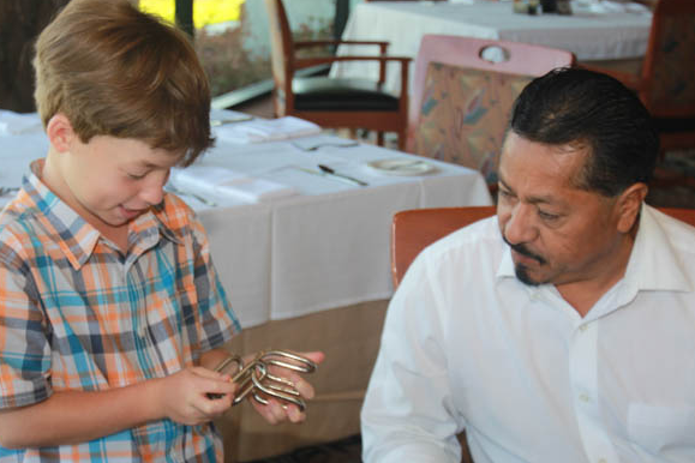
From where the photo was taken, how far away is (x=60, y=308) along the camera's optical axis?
4.56ft

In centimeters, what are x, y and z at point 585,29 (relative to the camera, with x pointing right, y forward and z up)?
(101, 500, 86)

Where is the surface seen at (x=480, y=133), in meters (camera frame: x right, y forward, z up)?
(0.39, 3.42, 0.29)

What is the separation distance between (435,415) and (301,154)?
4.48 feet

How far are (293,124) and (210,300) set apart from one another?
1.60 m

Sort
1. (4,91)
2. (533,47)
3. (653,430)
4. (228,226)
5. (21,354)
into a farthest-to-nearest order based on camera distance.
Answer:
(4,91)
(533,47)
(228,226)
(653,430)
(21,354)

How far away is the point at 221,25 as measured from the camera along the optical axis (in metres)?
6.88

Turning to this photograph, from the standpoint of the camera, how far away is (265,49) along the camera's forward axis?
749cm

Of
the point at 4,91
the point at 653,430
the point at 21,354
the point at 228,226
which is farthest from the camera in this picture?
the point at 4,91

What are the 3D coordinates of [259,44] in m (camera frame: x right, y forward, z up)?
(-0.56, 7.41, 1.19)

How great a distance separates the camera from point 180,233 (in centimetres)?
154

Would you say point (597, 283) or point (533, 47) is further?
point (533, 47)

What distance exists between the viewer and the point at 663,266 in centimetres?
156

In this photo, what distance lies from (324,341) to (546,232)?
4.04ft

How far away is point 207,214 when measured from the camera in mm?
2346

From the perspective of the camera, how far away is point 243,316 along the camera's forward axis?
2.48m

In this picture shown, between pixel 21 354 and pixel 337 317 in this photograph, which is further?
pixel 337 317

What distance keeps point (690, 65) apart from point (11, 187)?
3.14 metres

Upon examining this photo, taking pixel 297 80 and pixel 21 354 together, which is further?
pixel 297 80

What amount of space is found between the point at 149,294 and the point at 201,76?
29 centimetres

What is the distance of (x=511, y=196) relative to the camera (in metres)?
1.53

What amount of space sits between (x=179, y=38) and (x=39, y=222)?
0.28 meters

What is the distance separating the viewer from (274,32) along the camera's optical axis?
4.86 m
